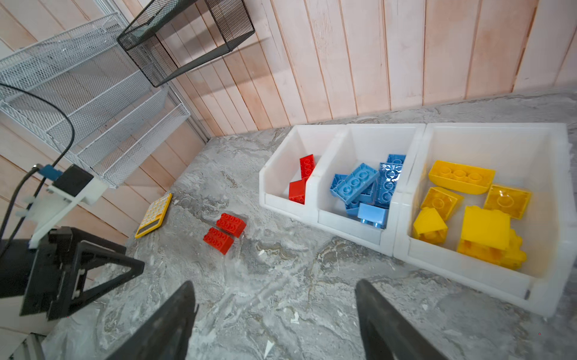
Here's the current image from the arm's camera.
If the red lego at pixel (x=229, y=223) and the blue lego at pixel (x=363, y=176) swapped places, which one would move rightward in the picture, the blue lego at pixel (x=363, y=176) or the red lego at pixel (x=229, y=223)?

The red lego

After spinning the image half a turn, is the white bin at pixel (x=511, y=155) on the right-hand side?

No

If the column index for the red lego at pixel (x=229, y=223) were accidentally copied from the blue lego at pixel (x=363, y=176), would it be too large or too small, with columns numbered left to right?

Too large

